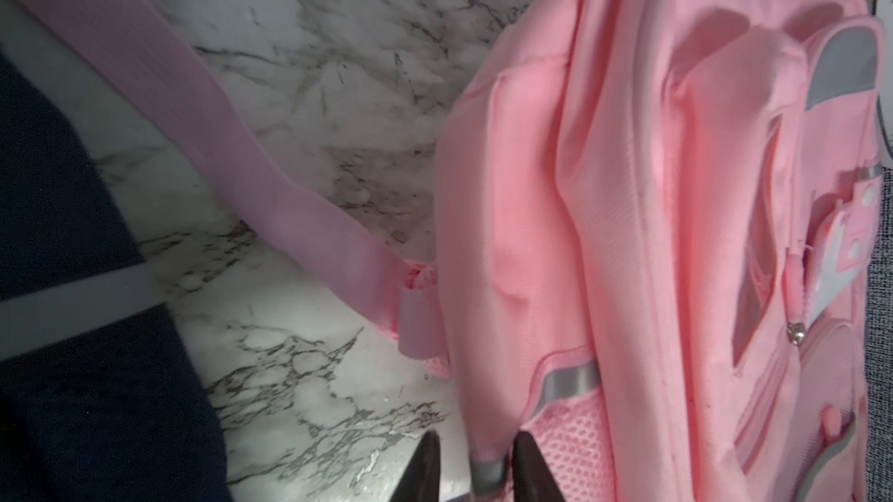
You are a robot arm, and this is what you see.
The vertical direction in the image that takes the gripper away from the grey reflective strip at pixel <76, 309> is down.
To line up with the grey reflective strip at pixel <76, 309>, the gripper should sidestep left.
